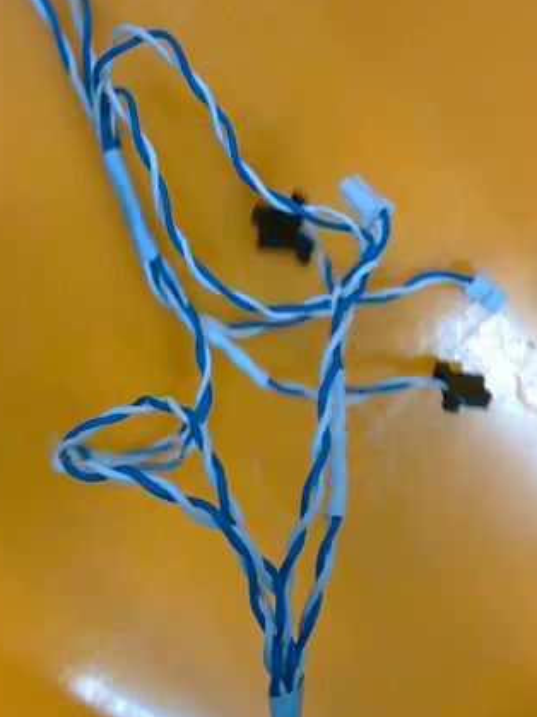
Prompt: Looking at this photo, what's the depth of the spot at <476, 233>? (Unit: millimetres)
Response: 140 millimetres from the camera.

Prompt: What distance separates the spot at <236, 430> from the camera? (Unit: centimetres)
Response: Around 14.5 centimetres.

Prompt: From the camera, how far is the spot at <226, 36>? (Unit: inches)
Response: Roughly 4.9 inches.

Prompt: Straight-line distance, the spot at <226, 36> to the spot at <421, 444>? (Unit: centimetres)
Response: Roughly 9.1 centimetres.

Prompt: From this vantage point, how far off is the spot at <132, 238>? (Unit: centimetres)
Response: Close to 13.1 centimetres.

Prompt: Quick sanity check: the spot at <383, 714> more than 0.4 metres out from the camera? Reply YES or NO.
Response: NO

